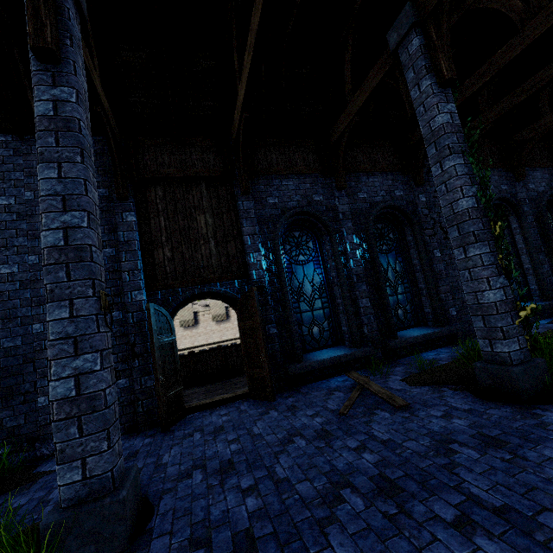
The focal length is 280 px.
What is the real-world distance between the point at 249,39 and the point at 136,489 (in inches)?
279

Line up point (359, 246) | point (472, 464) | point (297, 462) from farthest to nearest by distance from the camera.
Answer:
1. point (359, 246)
2. point (297, 462)
3. point (472, 464)

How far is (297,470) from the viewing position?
11.2ft

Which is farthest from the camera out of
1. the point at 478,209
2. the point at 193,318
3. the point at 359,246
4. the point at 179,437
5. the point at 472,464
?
the point at 193,318

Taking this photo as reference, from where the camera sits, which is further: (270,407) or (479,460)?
(270,407)

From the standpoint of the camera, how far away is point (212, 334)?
26.6 metres

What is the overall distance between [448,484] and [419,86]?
6.15 metres

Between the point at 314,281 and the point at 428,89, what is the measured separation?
5048 mm

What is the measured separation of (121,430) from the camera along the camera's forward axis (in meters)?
5.91

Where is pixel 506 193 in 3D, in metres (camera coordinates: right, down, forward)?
(8.90, -3.22, 10.69)

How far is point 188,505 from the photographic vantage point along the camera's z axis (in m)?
3.15

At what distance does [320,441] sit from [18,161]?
8572mm

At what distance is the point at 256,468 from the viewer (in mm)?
3643

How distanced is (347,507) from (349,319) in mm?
5309

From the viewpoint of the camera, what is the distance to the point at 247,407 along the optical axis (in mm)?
6262

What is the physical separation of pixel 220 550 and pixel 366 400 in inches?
144

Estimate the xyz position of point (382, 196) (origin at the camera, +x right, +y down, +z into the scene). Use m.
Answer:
(3.45, -2.60, 9.01)

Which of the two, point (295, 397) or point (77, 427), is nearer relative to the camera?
point (77, 427)

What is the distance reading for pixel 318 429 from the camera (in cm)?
445

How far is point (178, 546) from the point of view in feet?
8.41

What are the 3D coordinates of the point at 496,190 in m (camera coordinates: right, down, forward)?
(8.39, -3.28, 10.55)

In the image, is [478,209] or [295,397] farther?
[295,397]

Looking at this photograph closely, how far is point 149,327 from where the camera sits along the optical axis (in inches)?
233
